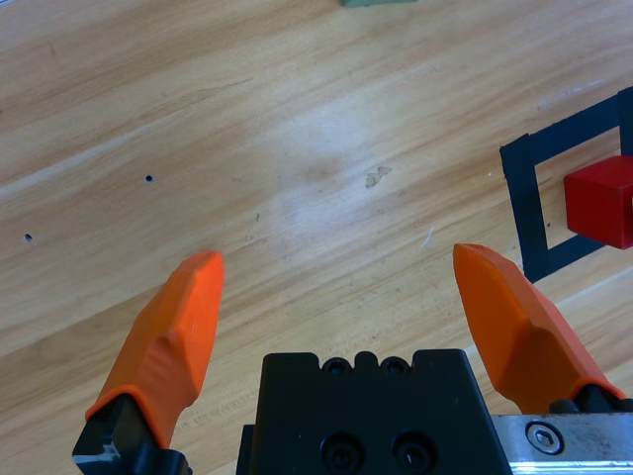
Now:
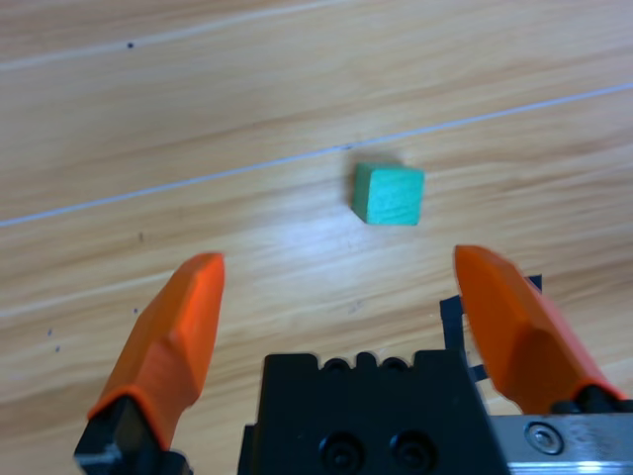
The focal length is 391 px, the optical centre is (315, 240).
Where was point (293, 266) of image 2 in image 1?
[265, 121]
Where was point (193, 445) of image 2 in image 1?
[179, 430]
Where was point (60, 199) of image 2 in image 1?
out of view
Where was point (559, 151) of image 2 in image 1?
out of view
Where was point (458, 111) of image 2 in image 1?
out of view
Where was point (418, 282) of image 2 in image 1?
[464, 121]
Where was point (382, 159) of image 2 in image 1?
out of view
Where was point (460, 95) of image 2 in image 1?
out of view
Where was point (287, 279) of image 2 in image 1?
[260, 145]
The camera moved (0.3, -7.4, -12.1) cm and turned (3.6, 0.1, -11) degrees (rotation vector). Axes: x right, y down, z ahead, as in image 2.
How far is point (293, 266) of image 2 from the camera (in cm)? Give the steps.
Same point in image 1: (265, 121)
Lens distortion: small
Without the rotation = (265, 121) rotated by (-3.6, -0.1, 11) degrees = (286, 140)
Disparity in y = 140 - 266 = -126 px
Pixels from centre = 140 - 240 = -100 px
Depth = (focal length × move down - pixels from centre × move ahead) / disparity = (391 × (-7.4) - (-100) × (-12.1)) / (-126) = (-2893.4 - 1210) / (-126) = -4103.4 / (-126) = 32.6 cm
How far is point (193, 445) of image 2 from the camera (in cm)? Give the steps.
Same point in image 1: (179, 430)
Lens distortion: small
Without the rotation = (179, 430) rotated by (-3.6, -0.1, 11) degrees = (137, 430)
Disparity in x = 137 - 193 = -56 px
Pixels from centre = 137 - 315 = -178 px
Depth = (focal length × move right - pixels from centre × move ahead) / disparity = (391 × 0.3 - (-178) × (-12.1)) / (-56) = (117.3 - 2153.8) / (-56) = -2036.5 / (-56) = 36.4 cm
